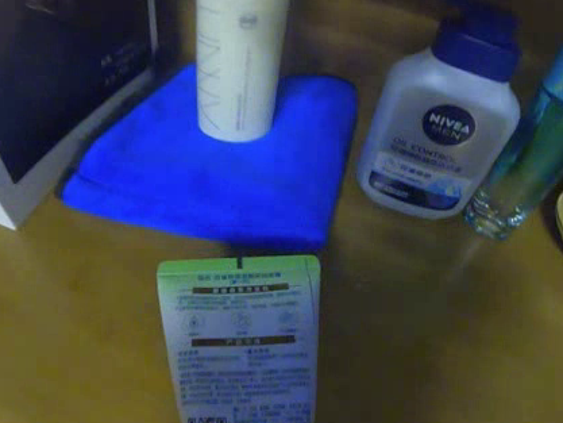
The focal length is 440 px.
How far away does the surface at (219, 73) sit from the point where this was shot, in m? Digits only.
0.215
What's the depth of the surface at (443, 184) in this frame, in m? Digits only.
0.210
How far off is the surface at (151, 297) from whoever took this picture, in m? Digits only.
0.192
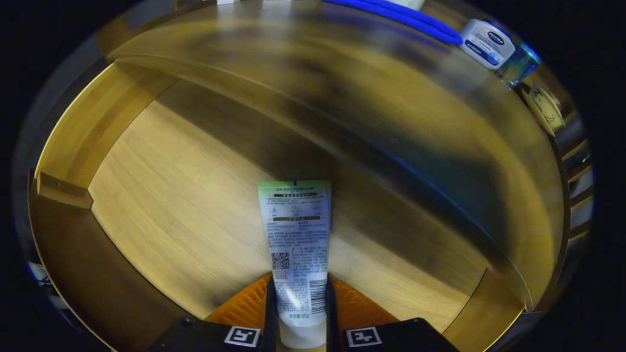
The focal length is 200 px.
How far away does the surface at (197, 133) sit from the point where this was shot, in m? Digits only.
0.167
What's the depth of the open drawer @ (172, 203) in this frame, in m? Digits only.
0.141
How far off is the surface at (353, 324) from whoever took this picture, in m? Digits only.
0.067
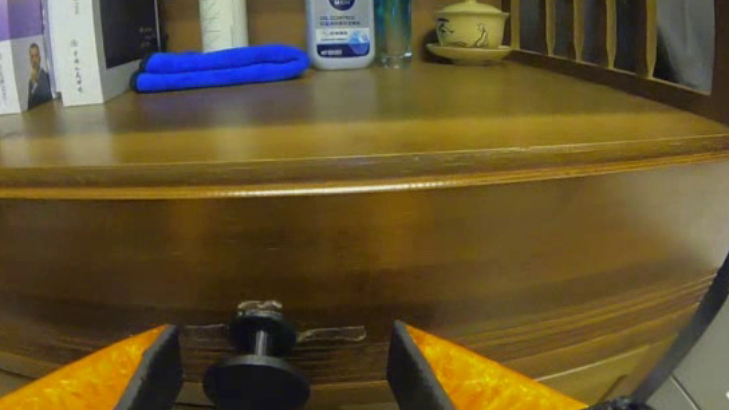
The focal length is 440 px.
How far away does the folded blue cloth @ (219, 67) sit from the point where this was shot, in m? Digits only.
0.310
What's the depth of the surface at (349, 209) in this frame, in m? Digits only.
0.156
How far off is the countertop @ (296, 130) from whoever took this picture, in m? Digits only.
0.190
